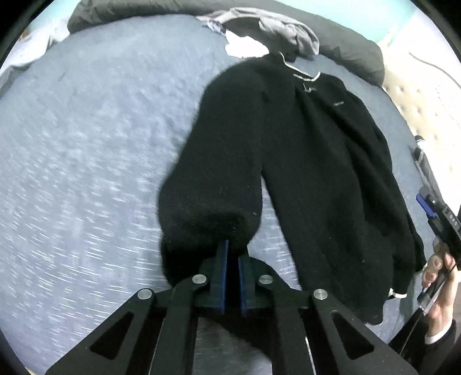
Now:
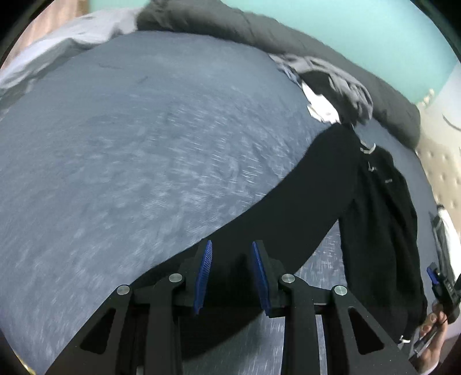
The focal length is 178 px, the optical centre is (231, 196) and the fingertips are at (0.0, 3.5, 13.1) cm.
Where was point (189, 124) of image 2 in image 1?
[87, 97]
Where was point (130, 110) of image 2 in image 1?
[45, 104]
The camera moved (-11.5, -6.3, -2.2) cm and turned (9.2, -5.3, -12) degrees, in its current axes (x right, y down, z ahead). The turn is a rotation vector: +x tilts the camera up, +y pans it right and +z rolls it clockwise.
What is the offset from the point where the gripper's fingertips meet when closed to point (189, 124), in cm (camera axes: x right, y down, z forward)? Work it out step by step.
Match in image 1: (87, 97)
Lens distortion: too large to triangulate
Depth by eye ≈ 24.3 cm
Right of the camera ≈ -6.2 cm
Down from the camera ≈ -10.6 cm
From the fingertips = (right, down, depth) − fingertips = (-6.2, -10.6, 24.3) − (0.0, 3.5, 13.1) = (-6.2, -14.1, 11.2) cm
If I closed now, would that point be between the fingertips? no
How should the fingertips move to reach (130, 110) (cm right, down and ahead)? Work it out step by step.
Match in image 1: (45, 104)
Lens distortion: too large to triangulate
Depth by eye ≈ 22.5 cm
Right of the camera ≈ -15.9 cm
Down from the camera ≈ -13.5 cm
From the fingertips = (right, down, depth) − fingertips = (-15.9, -13.5, 22.5) − (0.0, 3.5, 13.1) = (-15.9, -17.0, 9.4) cm
If I closed now, would that point be between the fingertips? no
